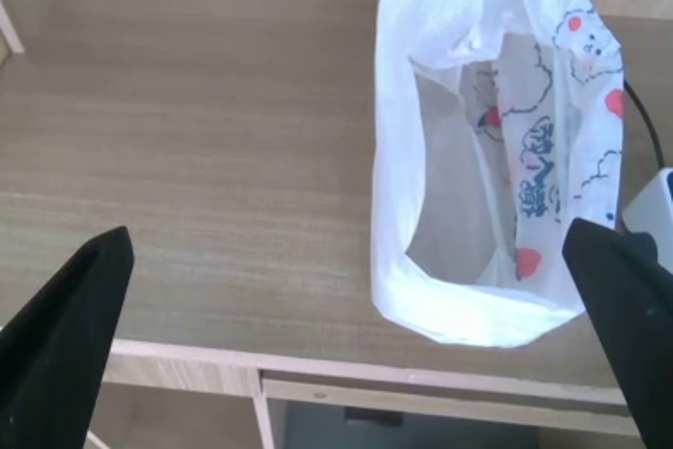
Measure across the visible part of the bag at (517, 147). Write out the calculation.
Actual size ≈ 17.6 cm
Endpoints: (377, 144), (620, 150)
Apparent size = √((620 − 377)² + (150 − 144)²) = 243 px
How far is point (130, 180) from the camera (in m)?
0.517
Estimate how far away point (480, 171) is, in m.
0.511
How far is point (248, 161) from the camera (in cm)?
53.0
